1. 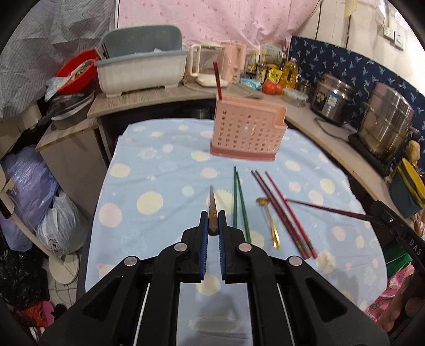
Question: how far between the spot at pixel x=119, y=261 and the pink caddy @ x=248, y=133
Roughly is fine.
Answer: 37 centimetres

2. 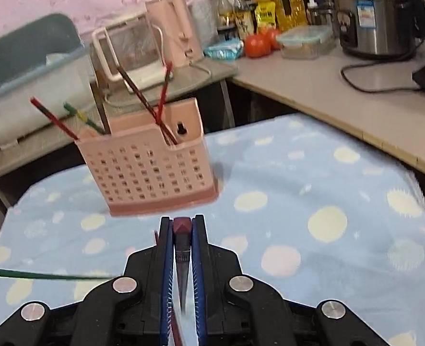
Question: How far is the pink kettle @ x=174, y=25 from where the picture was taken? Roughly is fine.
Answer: 85 centimetres

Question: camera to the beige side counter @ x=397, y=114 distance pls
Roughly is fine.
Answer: 47 centimetres

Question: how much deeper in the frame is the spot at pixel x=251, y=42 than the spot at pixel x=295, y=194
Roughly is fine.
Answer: 47 centimetres

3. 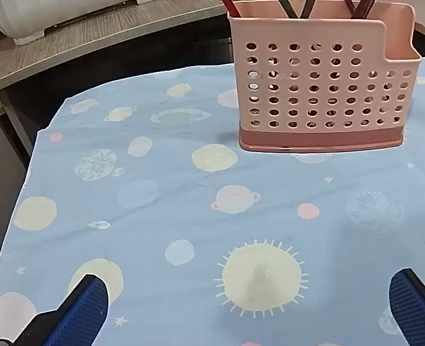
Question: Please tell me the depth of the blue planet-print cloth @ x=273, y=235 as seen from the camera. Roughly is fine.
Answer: 29 centimetres

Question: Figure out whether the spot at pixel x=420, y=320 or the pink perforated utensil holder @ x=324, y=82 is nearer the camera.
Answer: the spot at pixel x=420, y=320

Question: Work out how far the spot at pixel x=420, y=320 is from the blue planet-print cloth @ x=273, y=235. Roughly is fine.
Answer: 21 centimetres

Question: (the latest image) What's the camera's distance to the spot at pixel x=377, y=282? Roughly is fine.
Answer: 24 centimetres

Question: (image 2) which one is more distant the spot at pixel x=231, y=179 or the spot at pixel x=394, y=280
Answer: the spot at pixel x=231, y=179

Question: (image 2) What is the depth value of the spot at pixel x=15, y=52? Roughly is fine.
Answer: 77 centimetres

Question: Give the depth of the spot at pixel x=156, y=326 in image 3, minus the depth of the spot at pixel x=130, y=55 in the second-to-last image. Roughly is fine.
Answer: -69 centimetres

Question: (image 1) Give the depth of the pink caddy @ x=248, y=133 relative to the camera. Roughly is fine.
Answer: 38 centimetres

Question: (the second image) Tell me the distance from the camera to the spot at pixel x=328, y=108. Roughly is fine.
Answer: 54 centimetres

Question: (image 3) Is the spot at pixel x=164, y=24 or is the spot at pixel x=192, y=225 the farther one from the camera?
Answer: the spot at pixel x=164, y=24

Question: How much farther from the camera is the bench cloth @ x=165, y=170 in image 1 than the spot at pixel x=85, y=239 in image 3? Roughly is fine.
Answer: 5 centimetres

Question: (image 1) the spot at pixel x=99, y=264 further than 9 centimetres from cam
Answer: yep

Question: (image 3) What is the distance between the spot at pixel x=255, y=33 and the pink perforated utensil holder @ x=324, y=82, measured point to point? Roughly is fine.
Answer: 8 centimetres

